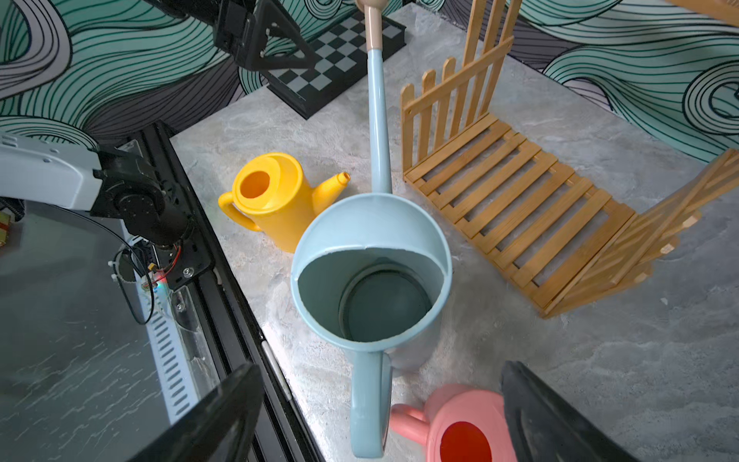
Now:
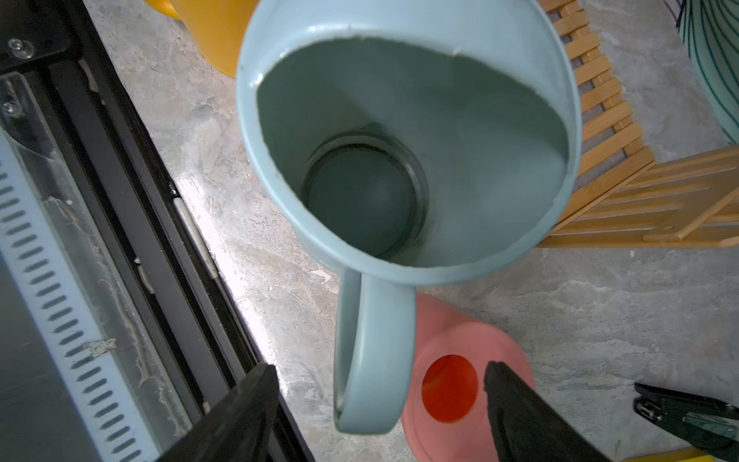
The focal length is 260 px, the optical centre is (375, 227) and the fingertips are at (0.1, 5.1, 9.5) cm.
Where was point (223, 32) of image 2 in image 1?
[287, 231]
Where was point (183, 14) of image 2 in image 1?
[264, 227]
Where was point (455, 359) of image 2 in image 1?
[463, 426]
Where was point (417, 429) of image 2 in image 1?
out of view
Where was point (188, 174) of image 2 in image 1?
[270, 322]
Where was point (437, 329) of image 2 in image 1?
[441, 405]
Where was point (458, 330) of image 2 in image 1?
[457, 399]
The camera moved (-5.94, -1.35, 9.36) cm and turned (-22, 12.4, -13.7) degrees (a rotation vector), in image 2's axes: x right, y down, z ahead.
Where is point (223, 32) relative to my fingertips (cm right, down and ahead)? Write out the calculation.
Same point in image 1: (287, 231)
Lens distortion: small, but non-square pixels can throw off triangulation
Depth by eye ~ 20.0 cm
Right of the camera ~ -11.8 cm
Down from the camera ~ -14.1 cm
From the fingertips = (right, down, depth) - fingertips = (-11.8, -14.1, 20.0) - (0.1, 5.1, 9.5) = (-11.9, -19.2, 10.5) cm
Would the fingertips close on that exact spot? no
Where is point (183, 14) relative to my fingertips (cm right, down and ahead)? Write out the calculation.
Same point in image 1: (264, 227)
Lens distortion: small, but non-square pixels can throw off triangulation
Depth by eye ~ 19.5 cm
Right of the camera ~ -14.5 cm
Down from the camera ~ -15.0 cm
From the fingertips = (right, down, depth) - fingertips = (-14.5, -15.0, 19.5) - (0.1, 5.1, 9.5) = (-14.6, -20.1, 10.0) cm
Would the fingertips close on that exact spot? no
